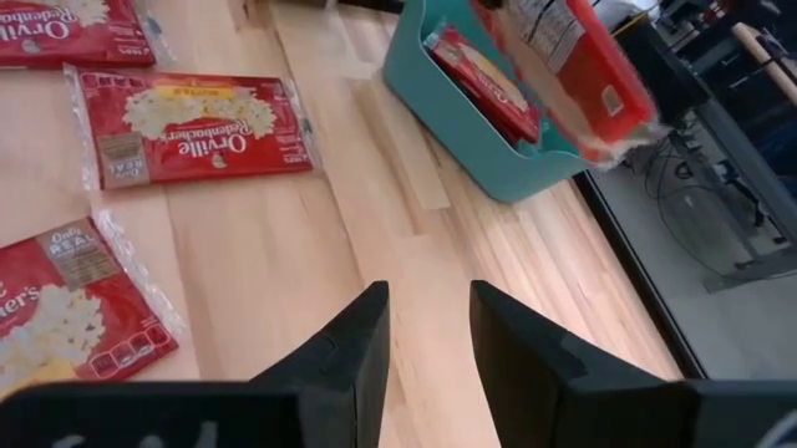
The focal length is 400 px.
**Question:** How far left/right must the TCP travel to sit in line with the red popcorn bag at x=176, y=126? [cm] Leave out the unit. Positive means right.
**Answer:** -18.4

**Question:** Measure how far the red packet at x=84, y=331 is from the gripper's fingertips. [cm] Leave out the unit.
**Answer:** 23.2

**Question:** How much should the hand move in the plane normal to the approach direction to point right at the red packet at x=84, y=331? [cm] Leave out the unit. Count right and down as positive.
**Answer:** -19.2, 8.3

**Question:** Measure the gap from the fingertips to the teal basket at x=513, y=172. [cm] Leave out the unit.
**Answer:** 35.0

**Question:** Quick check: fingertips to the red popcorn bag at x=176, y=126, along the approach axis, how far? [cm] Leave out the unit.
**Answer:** 22.8

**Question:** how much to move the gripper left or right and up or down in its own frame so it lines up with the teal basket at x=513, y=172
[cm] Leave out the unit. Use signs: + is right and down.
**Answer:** 11.6, 4.1

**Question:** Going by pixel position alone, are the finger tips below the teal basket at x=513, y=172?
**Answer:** yes

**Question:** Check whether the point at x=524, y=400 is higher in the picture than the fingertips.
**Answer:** no

